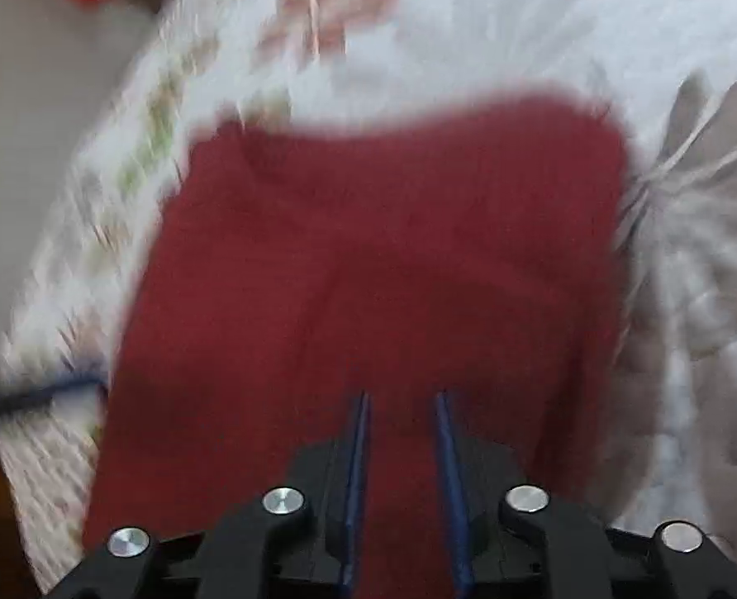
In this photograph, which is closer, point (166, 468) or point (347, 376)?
point (347, 376)

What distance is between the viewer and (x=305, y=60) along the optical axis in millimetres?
342

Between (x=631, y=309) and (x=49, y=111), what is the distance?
215.3 centimetres

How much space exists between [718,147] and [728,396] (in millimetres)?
91

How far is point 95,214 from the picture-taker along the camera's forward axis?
0.484 m

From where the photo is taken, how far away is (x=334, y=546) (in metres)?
0.076

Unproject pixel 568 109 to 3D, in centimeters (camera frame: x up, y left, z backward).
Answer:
(7.6, -8.0, -18.2)

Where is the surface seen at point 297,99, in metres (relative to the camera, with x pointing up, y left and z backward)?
(0.135, 0.049, -0.325)

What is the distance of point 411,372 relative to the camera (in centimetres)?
16.7

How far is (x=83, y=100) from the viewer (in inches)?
68.73

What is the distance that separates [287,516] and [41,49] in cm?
220.0

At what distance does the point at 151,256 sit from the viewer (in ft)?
0.907

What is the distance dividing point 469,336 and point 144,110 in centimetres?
51.6

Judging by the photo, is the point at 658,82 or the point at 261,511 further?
the point at 658,82

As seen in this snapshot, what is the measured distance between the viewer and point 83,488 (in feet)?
1.072

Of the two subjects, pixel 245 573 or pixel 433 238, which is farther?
pixel 433 238

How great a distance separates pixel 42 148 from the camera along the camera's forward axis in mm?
1656

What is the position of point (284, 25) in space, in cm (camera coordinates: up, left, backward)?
(23.3, 7.5, -38.7)

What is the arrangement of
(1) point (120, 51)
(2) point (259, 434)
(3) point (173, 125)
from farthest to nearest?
(1) point (120, 51) > (3) point (173, 125) > (2) point (259, 434)

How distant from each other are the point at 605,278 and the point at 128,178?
45.5cm

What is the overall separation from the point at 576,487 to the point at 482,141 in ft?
0.440

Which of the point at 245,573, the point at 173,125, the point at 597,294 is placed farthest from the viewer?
the point at 173,125

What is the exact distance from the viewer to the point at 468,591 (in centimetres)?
6.6
